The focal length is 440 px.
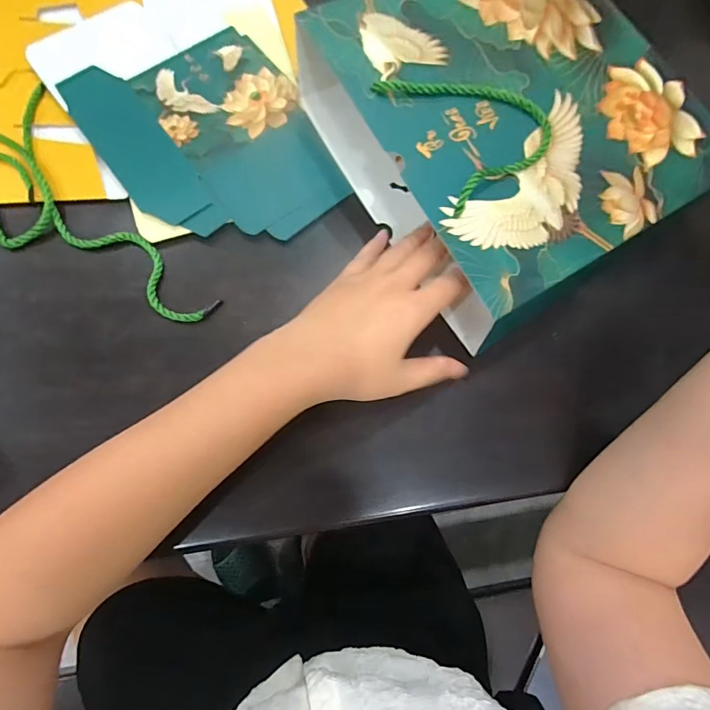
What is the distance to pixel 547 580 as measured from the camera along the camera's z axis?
29.3 cm

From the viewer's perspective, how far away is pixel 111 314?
33.6cm

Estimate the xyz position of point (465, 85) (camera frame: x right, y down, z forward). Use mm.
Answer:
(78, -185, 328)

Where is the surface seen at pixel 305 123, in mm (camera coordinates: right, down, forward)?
(-40, -186, 386)

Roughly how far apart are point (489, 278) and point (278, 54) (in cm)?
27.9

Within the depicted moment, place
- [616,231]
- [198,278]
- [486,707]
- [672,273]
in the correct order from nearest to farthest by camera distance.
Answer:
[486,707] < [616,231] < [198,278] < [672,273]

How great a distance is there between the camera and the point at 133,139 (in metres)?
0.370

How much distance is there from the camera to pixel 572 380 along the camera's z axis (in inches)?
13.39

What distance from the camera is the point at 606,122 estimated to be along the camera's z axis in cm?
33.4

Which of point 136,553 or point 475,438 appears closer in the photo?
point 136,553

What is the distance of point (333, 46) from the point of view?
0.322 meters

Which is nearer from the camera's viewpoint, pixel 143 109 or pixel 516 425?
pixel 516 425

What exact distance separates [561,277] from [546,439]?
0.121 meters

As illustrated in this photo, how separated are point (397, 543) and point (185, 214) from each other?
1.314 feet

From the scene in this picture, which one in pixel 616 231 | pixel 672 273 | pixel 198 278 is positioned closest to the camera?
pixel 616 231

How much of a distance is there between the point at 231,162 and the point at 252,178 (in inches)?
0.84

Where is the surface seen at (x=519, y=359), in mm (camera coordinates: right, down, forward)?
(130, 6, 343)

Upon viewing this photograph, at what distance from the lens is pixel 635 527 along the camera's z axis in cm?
26.2

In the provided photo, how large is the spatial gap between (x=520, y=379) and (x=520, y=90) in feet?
0.679

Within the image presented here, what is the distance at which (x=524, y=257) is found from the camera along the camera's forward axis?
0.303 metres

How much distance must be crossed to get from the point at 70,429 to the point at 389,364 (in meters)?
0.233

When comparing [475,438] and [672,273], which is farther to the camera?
[672,273]

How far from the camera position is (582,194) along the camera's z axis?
0.318 meters
